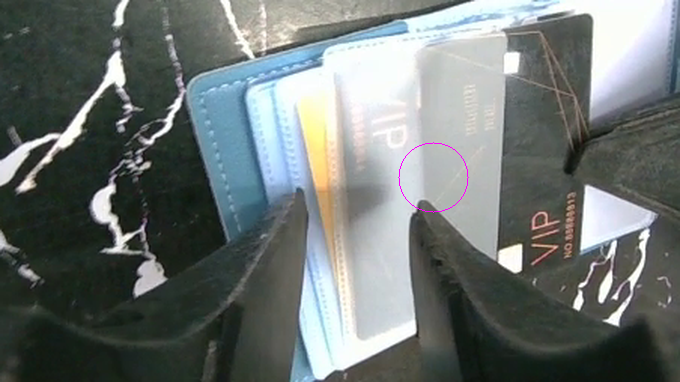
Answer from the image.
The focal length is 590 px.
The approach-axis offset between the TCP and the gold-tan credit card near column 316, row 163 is 0.9 cm.
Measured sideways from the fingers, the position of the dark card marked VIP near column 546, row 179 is 5.9 cm to the right.
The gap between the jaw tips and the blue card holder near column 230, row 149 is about 3.4 cm.
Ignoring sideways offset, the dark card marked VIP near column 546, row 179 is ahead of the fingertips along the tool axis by 2.7 cm.
